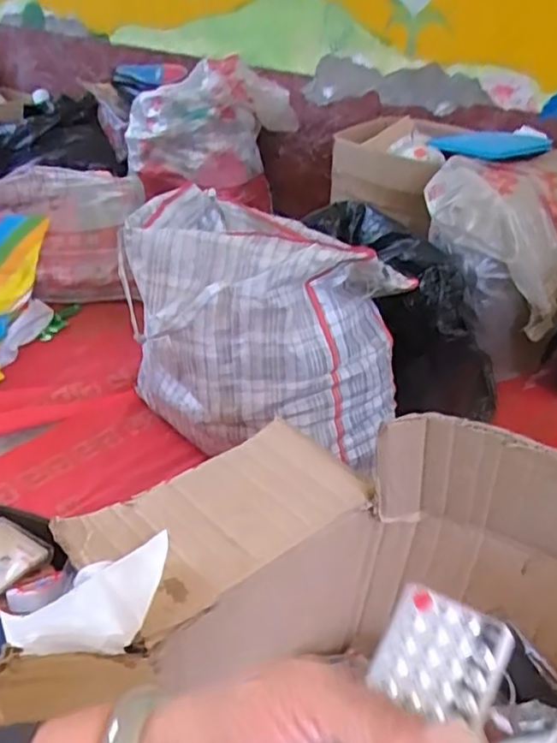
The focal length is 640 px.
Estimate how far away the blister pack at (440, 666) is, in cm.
23.9
